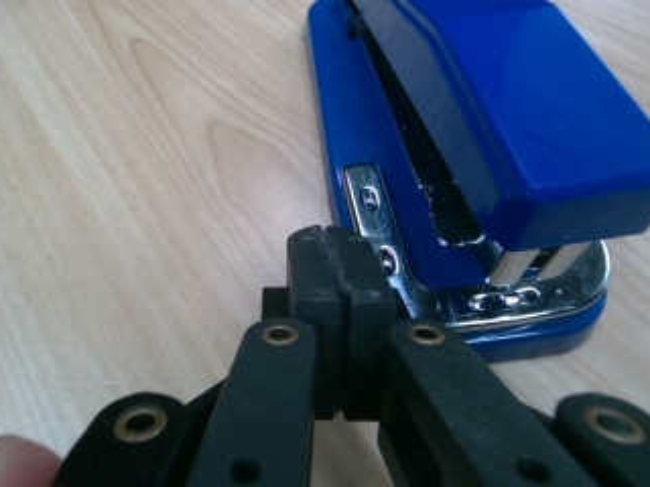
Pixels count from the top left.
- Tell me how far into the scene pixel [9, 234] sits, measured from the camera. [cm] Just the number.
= 12.4
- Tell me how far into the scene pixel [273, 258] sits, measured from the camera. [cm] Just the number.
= 11.9
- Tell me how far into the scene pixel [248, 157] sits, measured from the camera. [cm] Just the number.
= 13.7
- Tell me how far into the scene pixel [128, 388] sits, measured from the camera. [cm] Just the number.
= 10.2
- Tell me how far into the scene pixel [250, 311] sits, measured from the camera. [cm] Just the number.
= 11.2
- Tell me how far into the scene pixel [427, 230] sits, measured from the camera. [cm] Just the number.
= 10.2
